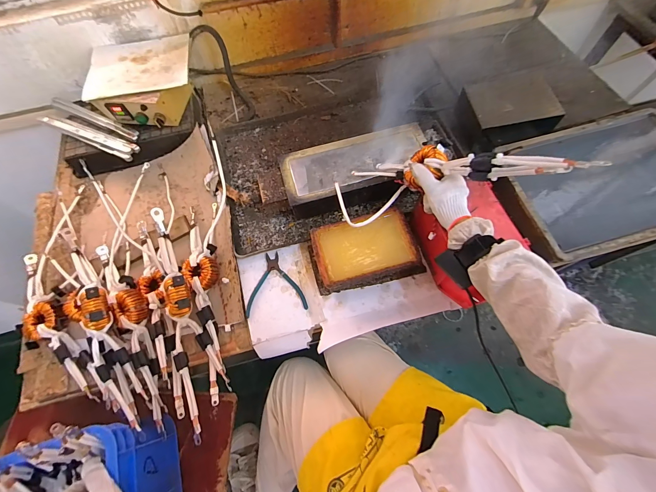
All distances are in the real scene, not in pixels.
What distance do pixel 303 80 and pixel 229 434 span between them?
3.226 ft

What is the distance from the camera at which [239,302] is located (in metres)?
0.633

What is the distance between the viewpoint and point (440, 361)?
1.332 m

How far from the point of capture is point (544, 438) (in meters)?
0.285

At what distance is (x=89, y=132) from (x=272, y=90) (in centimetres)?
50.7

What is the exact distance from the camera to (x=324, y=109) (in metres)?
0.831

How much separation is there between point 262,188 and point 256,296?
238 millimetres

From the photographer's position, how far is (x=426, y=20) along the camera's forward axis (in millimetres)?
925

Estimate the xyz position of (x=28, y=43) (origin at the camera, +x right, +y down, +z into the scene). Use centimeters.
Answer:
(-76.1, -51.7, 75.0)

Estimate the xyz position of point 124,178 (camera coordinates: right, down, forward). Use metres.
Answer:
(-0.556, -0.186, 0.806)

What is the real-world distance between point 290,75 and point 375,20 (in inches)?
12.25

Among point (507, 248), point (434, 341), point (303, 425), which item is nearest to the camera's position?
point (507, 248)

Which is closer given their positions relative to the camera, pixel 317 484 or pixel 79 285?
pixel 317 484

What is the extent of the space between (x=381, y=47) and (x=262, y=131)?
20.26 inches

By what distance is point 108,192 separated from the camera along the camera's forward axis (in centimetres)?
79.6

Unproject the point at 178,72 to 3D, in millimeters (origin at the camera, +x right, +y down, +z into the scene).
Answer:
(-376, -435, 734)

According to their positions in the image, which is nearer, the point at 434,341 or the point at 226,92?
the point at 226,92

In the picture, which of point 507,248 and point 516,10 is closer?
point 507,248

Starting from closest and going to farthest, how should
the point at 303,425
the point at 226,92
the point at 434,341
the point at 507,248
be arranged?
the point at 507,248 → the point at 303,425 → the point at 226,92 → the point at 434,341

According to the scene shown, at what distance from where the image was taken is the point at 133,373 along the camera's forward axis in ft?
1.952

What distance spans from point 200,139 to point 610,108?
1.147 m

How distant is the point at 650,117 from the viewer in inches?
28.26

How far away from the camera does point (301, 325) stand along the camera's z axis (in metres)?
0.606
